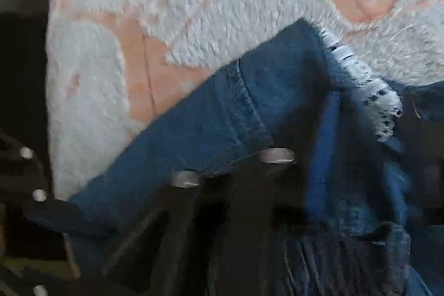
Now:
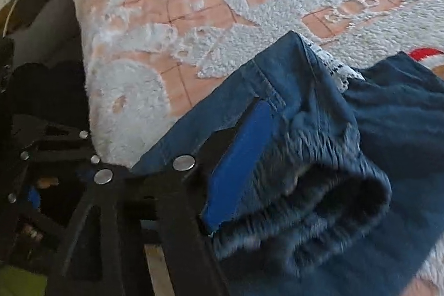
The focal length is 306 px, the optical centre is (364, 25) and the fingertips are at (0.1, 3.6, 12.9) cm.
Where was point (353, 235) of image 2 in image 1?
out of view
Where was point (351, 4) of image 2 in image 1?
out of view
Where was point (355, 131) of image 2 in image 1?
[402, 236]
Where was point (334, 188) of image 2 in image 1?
out of view
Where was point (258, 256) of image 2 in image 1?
out of view
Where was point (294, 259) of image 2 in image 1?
out of view
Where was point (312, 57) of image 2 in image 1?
[336, 75]
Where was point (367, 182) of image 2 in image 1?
out of view
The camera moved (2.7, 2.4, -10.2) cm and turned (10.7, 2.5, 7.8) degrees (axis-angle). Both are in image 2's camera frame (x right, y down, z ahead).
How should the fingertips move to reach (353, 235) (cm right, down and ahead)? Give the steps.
Same point in image 1: out of view, so can't triangulate
Estimated depth ≈ 14.1 cm
Right of the camera ≈ -0.6 cm
Down from the camera ≈ 11.7 cm
From the fingertips = (right, down, depth) - fingertips = (-0.6, 11.7, 14.1) - (0.1, 3.6, 12.9) = (-0.7, 8.1, 1.2) cm
Between the fingers? no
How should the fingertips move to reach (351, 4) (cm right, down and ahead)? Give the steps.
Same point in image 1: out of view, so can't triangulate
Estimated depth ≈ 33.0 cm
Right of the camera = (x - centre x) * depth / focal length = (351 - 364) * 33.0 / 306 = -1.4 cm
Down from the camera = (y - centre y) * depth / focal length = (4 - 25) * 33.0 / 306 = -2.3 cm
From the fingertips = (right, down, depth) - fingertips = (-1.4, -2.3, 33.0) - (0.1, 3.6, 12.9) = (-1.5, -5.9, 20.1) cm
Between the fingers? no
